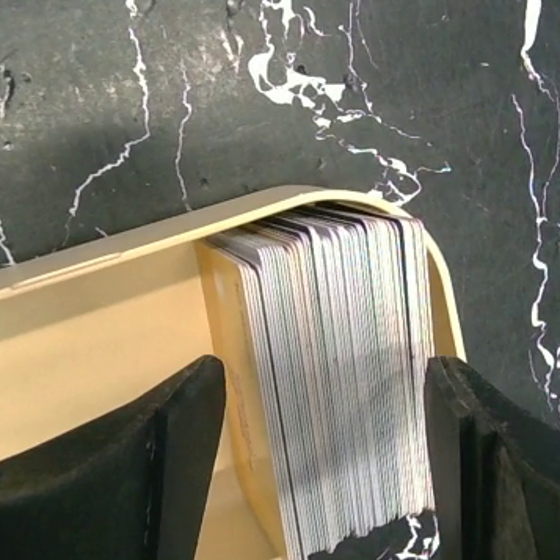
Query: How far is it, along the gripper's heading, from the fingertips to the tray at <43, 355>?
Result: 0.9 inches.
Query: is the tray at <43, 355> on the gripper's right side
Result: No.
